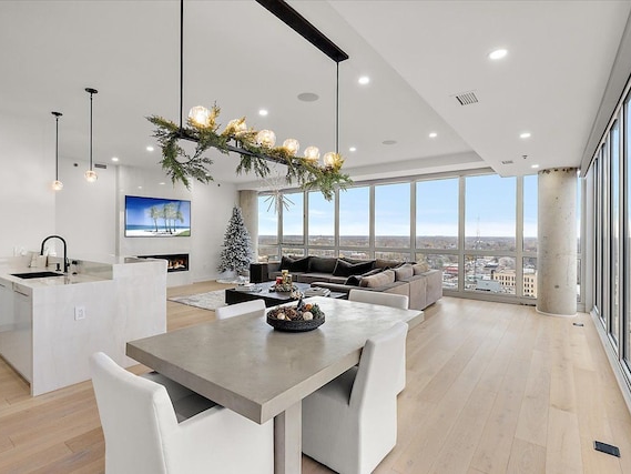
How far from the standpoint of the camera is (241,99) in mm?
3931

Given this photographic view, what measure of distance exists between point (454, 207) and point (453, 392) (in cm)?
533

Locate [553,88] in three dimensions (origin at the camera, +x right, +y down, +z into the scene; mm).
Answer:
(1967, -1229, 2926)

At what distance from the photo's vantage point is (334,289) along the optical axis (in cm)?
530

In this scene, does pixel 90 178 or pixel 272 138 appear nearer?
pixel 272 138

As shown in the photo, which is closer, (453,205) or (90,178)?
(90,178)

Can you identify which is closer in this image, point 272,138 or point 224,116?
point 272,138

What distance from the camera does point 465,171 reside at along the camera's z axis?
743 centimetres

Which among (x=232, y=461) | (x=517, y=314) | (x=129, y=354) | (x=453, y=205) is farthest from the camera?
(x=453, y=205)

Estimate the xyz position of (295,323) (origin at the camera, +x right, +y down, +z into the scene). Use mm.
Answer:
(-123, 521, 2075)

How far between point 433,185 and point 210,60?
20.0 feet

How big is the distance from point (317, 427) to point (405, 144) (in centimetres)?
498

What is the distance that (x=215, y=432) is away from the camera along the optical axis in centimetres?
141

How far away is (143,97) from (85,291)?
7.32 feet

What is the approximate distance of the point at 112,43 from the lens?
278 cm

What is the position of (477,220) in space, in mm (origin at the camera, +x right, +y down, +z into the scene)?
(3402, -351, 7401)

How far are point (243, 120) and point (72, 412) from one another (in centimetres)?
258

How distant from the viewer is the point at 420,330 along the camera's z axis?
4949 millimetres

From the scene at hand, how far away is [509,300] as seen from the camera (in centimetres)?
697

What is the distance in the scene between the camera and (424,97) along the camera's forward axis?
121 inches

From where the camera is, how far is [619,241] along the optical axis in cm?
349

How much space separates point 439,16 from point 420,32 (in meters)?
0.17

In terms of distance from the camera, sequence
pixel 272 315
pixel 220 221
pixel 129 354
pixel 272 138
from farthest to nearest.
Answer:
pixel 220 221 → pixel 272 138 → pixel 272 315 → pixel 129 354
